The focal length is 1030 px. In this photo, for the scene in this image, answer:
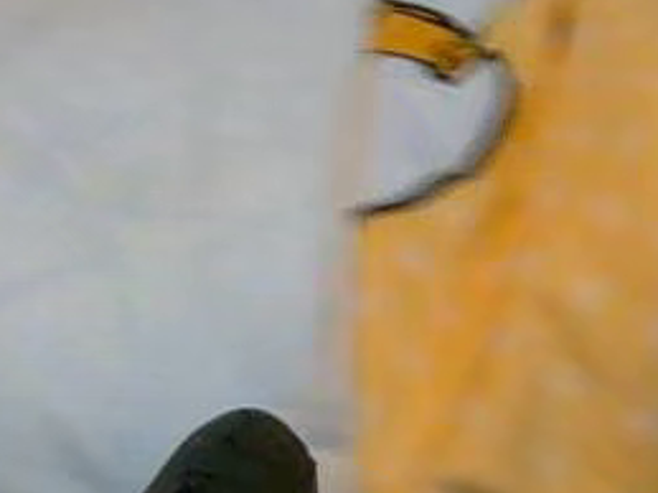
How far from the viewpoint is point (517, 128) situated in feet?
1.371

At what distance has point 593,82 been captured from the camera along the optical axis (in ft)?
1.231

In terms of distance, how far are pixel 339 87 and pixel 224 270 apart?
0.454 feet

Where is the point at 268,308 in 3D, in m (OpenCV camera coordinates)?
(-0.023, 0.025, 0.410)

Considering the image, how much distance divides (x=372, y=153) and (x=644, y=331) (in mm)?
161

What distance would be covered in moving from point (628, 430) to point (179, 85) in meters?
0.332

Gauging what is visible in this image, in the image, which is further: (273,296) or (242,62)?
(242,62)

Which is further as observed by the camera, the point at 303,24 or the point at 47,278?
the point at 303,24

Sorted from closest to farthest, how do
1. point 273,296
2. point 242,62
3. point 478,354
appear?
point 478,354 < point 273,296 < point 242,62

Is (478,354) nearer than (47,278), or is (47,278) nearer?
(478,354)

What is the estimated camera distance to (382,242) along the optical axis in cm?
38.7

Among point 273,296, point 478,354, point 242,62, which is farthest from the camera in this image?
point 242,62

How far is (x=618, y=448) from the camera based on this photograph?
0.953ft

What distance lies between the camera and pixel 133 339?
412 millimetres

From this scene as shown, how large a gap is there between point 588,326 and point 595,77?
11.1cm

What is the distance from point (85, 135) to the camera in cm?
52.3

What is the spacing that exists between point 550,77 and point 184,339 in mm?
179

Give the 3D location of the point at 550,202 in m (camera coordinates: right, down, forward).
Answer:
(0.074, -0.015, 0.345)

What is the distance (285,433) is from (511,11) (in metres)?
0.414

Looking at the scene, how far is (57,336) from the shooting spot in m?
0.420

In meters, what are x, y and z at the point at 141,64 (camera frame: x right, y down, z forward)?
(-0.096, -0.092, 0.575)

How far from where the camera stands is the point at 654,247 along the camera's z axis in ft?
1.010

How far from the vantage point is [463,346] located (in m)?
0.340
